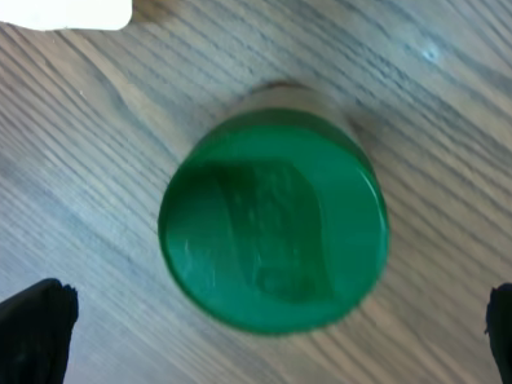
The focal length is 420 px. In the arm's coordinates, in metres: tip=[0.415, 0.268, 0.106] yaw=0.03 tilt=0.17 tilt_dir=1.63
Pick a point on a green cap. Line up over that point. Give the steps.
Green cap: pixel (274, 224)
Spot straight below the gripper: (290, 257)
Error right in the image ≈ -0.004 m
Error up in the image ≈ 0.010 m
Image right, in the arm's axes = (cos(yaw), sin(yaw)) = (cos(0.03), sin(0.03)) = (1.000, 0.030)
Image up, in the arm's axes = (-sin(yaw), cos(yaw)) = (-0.030, 1.000)
Move = error right × image right + error up × image up = -0.004 × (1.000, 0.030) + 0.010 × (-0.030, 1.000) = (-0.004, 0.010) m
Target = tip + move = (0.415, 0.268) + (-0.004, 0.010) = (0.411, 0.278) m
Distance to move = √((-0.004)² + 0.010²) = 0.011 m
Lined up before moving (within 0.02 m)? 0.011 < 0.02, so yes
